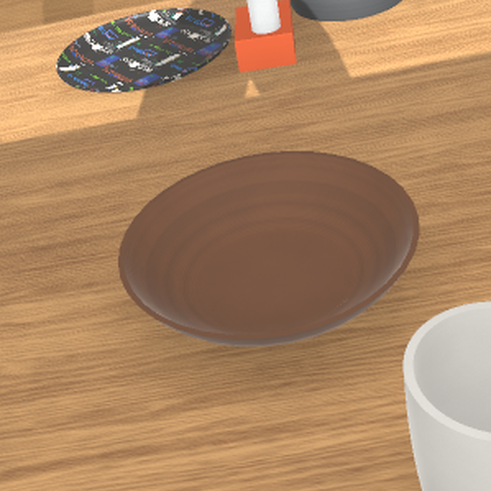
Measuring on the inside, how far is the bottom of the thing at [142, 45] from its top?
0.8 cm.

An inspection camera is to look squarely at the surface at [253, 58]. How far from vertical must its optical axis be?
90 deg.

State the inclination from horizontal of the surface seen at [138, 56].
0 deg.

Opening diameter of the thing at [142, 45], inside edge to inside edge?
14.6 cm.

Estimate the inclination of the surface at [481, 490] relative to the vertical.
2 deg.

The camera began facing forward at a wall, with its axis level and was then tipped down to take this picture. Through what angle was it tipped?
37 deg.

